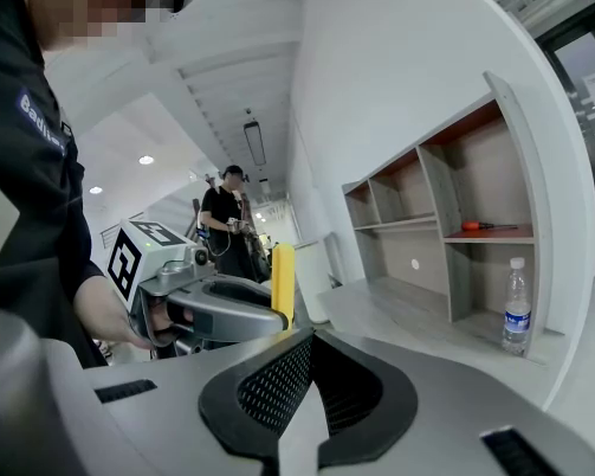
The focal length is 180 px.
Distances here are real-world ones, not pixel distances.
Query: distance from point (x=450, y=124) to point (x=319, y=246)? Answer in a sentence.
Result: The distance from point (x=450, y=124) to point (x=319, y=246) is 130.3 cm.
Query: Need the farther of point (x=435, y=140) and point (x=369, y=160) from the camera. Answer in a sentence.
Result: As for point (x=435, y=140) and point (x=369, y=160), the farther away is point (x=369, y=160).
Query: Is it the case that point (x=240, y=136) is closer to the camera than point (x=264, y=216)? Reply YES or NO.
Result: YES.
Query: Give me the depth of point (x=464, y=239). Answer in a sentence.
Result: The scene depth at point (x=464, y=239) is 32.5 cm.
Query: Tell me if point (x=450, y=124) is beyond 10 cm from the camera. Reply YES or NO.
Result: YES.
